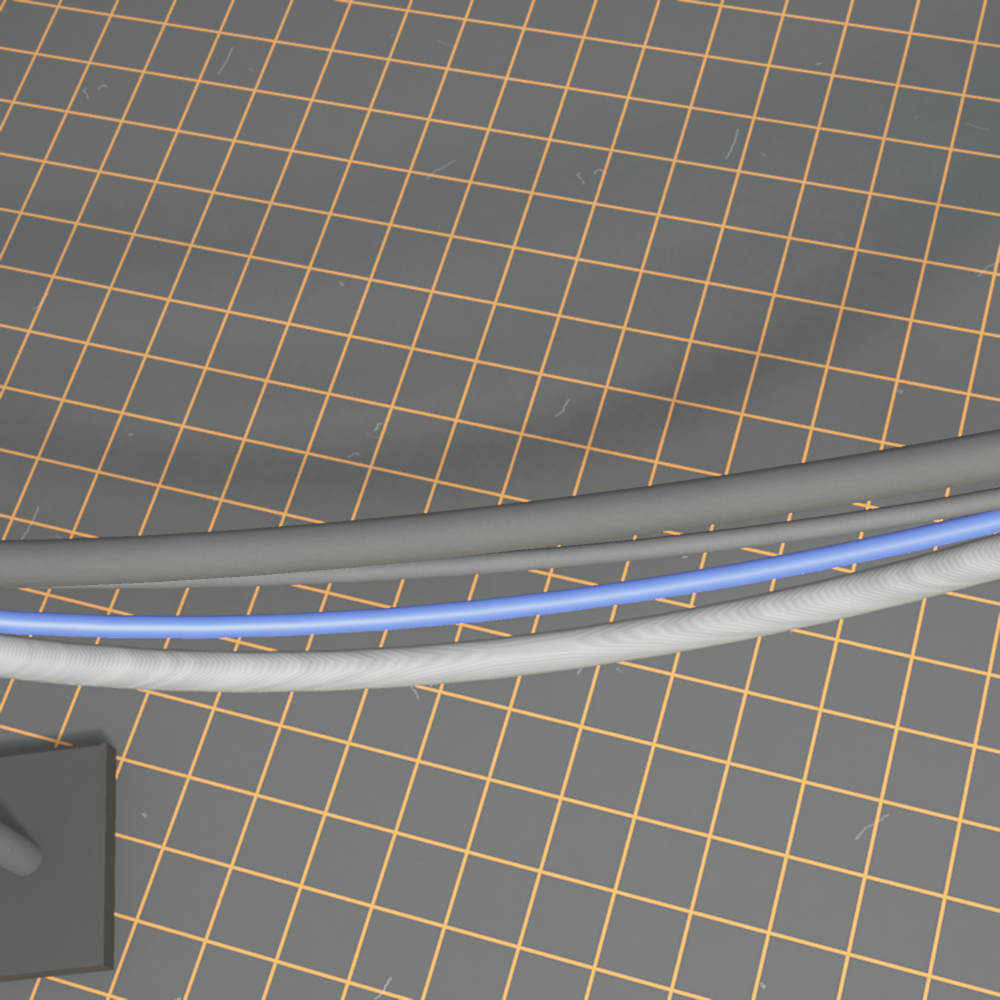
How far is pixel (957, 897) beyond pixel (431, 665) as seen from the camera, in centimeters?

12.2cm

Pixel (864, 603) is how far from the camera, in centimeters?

44.4cm

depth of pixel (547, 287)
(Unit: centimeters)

70.5cm

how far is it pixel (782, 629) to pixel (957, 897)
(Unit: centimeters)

18.6cm

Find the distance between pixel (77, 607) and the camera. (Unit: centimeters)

67.5cm

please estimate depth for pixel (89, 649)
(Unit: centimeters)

44.8cm

